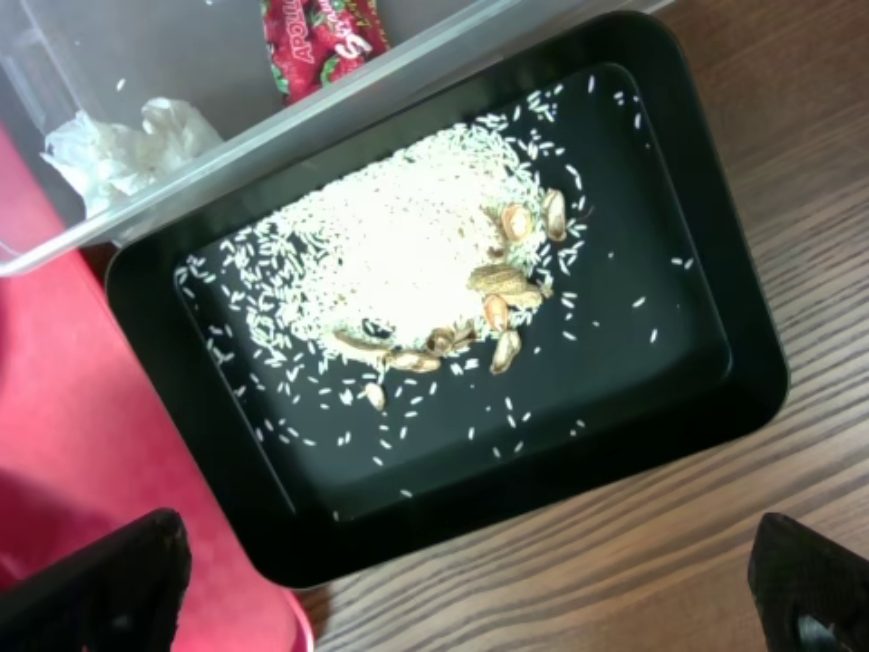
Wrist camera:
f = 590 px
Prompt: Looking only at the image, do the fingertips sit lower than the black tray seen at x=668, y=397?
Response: Yes.

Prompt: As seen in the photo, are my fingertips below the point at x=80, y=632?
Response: No.

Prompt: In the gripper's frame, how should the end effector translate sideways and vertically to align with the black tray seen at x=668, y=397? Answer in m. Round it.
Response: Right 0.10 meters, down 0.09 meters.

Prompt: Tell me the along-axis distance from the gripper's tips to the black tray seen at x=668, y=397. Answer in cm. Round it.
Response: About 18 centimeters.

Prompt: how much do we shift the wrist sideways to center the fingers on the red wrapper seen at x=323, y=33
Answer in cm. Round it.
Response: Left 7 centimeters.

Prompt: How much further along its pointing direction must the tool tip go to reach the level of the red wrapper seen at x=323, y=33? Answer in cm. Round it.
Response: About 22 centimeters.

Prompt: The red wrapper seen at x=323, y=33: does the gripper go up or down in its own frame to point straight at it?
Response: Up.

